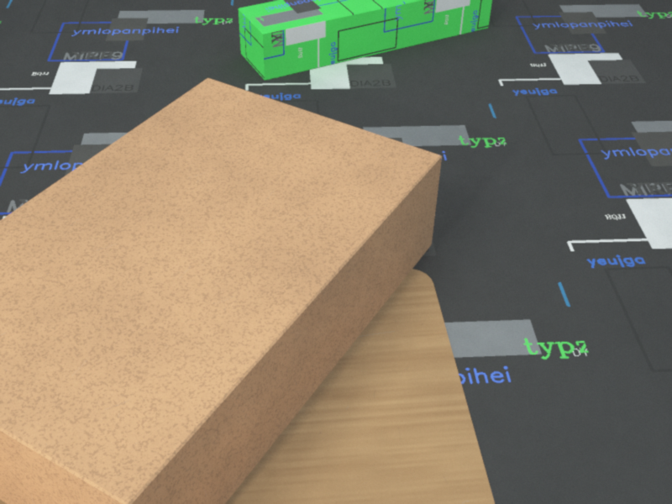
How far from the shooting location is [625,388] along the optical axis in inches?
14.98

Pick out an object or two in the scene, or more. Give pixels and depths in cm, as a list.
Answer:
- box [347, 29]: 59.1 cm

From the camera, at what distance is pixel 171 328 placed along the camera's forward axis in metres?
0.323

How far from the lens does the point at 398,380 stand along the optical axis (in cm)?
38.1

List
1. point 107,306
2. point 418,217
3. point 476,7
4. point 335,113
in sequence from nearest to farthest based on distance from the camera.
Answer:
point 107,306 → point 418,217 → point 335,113 → point 476,7

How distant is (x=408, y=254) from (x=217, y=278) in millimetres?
117

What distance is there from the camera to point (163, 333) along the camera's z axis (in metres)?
0.321

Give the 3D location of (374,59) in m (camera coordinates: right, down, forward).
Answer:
(0.028, -0.140, 0.611)

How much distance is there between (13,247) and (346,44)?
12.45 inches

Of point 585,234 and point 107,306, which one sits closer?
point 107,306

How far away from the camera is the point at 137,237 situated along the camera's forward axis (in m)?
0.363

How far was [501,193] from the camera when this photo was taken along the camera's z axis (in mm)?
490

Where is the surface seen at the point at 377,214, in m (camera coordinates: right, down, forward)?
(0.019, -0.017, 0.378)

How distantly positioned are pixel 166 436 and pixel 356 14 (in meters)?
0.385

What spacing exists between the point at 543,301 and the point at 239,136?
6.82 inches

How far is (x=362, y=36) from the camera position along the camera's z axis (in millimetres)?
600

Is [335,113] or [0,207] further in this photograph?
[335,113]

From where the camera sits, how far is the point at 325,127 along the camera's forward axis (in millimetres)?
432
